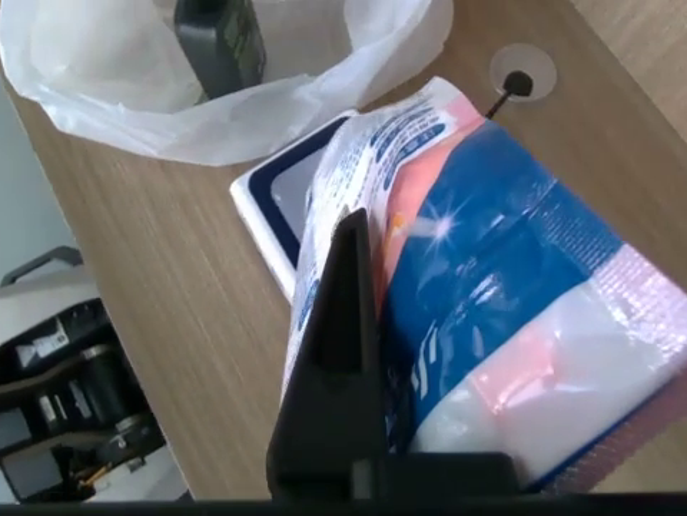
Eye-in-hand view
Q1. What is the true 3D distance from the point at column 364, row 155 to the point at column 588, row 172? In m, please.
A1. 0.31 m

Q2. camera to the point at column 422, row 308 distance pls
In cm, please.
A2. 9 cm

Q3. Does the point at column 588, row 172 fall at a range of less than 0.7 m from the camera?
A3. yes

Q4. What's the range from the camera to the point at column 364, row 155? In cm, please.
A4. 13 cm

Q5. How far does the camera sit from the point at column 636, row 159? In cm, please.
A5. 37 cm

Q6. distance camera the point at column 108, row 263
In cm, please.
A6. 34 cm

